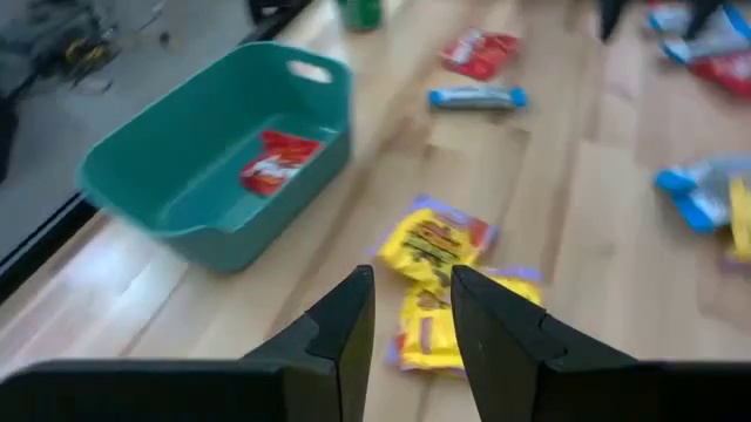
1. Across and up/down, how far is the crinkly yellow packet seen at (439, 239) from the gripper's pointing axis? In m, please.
It's 0.033 m right and 0.056 m down.
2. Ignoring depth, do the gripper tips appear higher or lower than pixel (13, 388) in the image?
The gripper tips are higher in the image.
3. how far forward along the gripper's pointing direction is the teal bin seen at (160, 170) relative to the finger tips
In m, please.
Roughly 0.236 m ahead of the tips.
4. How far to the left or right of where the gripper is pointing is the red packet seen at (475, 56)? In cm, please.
Close to 10.0 cm right.
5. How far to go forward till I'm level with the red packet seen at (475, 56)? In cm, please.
It's 37.5 cm.
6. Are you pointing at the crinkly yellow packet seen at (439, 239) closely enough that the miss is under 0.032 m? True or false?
false
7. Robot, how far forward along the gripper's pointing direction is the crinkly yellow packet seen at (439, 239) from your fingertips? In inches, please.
Close to 6.2 in.
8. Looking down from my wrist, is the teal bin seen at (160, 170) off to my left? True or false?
true
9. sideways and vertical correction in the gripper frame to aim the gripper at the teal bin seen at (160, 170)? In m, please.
You'd move 0.208 m left and 0.023 m down.
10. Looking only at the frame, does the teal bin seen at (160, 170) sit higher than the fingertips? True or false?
True.
